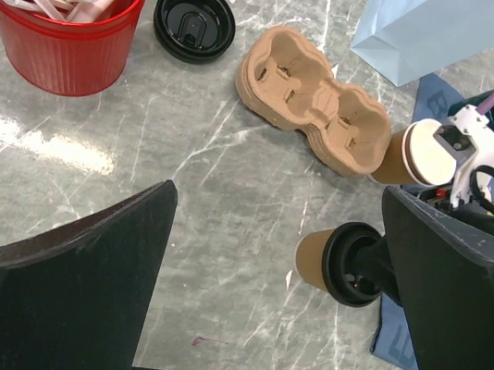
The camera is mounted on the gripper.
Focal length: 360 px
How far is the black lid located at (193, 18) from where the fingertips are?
33.8 cm, roughly.
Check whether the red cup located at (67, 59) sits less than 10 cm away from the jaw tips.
no
